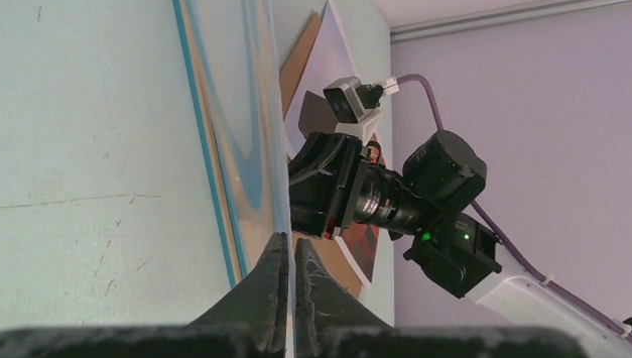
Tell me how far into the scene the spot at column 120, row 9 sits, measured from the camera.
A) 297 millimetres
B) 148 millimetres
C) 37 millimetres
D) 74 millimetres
A

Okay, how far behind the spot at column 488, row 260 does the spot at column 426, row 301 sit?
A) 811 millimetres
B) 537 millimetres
B

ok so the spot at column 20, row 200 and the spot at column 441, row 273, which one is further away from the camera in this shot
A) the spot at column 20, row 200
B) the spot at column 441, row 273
B

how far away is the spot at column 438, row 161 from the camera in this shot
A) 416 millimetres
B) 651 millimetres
A

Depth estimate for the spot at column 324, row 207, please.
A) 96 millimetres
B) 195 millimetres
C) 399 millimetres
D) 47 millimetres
C

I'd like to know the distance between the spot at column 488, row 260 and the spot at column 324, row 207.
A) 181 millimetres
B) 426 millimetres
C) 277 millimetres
A

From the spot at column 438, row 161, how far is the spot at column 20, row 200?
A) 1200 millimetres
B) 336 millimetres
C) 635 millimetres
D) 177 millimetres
B

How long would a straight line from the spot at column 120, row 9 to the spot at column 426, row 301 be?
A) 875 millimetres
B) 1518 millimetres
A

